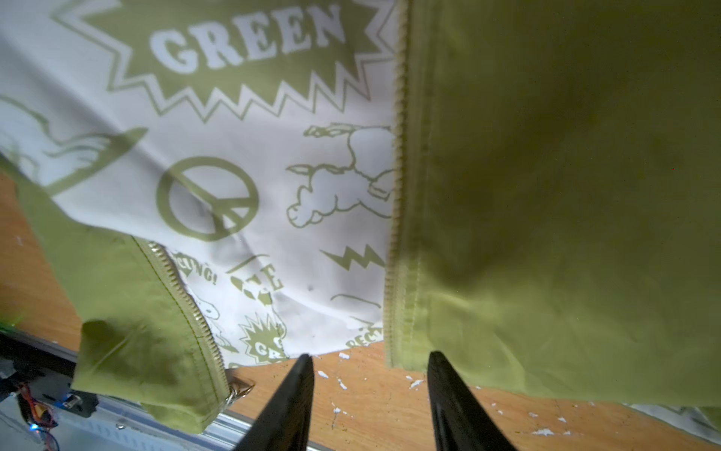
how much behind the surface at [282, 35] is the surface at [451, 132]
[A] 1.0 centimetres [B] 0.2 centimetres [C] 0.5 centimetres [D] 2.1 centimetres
[D] 2.1 centimetres
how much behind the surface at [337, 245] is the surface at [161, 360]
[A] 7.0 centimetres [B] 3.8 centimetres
[A] 7.0 centimetres
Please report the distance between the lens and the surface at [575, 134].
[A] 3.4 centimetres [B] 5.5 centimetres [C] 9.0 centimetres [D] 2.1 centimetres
[C] 9.0 centimetres
